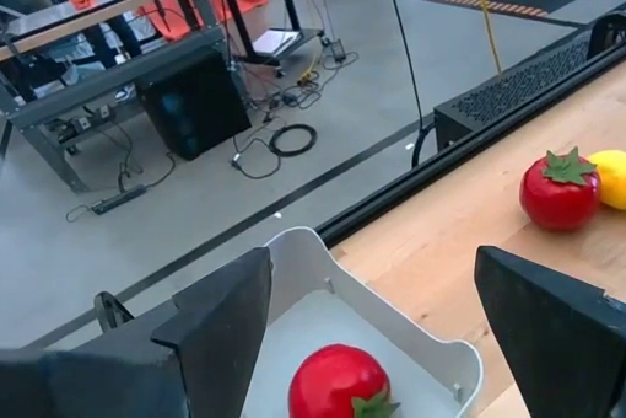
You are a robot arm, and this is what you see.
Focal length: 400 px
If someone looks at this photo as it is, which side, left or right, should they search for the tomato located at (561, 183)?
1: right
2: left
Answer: 1
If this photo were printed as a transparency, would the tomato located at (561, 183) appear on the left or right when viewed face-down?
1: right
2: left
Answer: 2
